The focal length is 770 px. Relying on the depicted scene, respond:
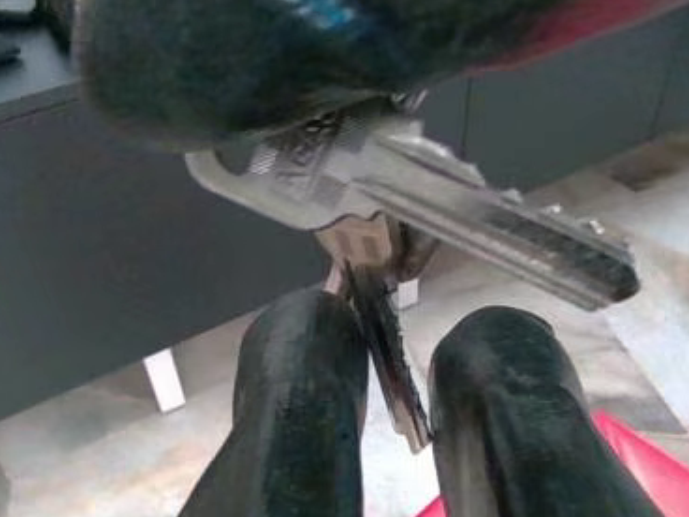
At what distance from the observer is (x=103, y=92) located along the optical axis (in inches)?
2.55

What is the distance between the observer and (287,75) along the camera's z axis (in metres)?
0.06

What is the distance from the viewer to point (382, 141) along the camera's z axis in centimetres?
7.0

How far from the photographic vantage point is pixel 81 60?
6.5cm

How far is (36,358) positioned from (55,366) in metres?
0.02

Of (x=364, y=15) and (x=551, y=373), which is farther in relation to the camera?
(x=551, y=373)

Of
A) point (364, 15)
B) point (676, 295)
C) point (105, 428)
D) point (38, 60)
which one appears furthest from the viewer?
point (676, 295)

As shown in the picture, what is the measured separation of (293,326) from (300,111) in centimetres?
3.3

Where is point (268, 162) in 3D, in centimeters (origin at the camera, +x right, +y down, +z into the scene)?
(-0.7, -0.9, 7.2)

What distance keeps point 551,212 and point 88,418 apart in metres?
1.05

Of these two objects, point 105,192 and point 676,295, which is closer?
point 105,192

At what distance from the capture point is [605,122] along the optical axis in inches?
41.09

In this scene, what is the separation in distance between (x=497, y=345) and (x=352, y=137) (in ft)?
0.10

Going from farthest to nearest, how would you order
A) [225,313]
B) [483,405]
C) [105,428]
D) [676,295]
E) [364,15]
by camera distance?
[676,295], [105,428], [225,313], [483,405], [364,15]

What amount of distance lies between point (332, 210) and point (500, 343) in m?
0.03

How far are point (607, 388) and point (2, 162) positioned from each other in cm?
80.8

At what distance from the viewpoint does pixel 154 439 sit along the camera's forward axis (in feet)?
3.27

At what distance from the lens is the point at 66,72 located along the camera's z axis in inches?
24.90

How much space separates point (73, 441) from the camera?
3.269 ft

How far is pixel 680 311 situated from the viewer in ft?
3.77

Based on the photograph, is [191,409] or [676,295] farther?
[676,295]

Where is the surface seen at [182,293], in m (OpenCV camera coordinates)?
(-0.170, 0.038, 0.804)

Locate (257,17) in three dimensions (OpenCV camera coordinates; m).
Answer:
(-0.006, -0.018, 0.057)
